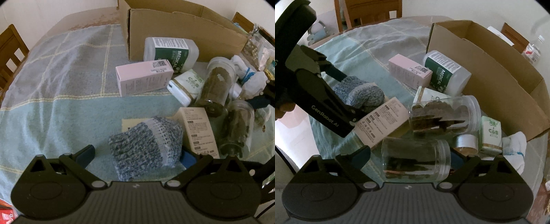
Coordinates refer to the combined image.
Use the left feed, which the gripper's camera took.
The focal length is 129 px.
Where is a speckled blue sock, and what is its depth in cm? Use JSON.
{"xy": [146, 144], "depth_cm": 12.1}
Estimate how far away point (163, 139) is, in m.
0.12
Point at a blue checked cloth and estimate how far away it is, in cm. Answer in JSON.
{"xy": [51, 106], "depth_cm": 17.2}
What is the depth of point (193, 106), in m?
0.18
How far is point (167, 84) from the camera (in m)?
0.19
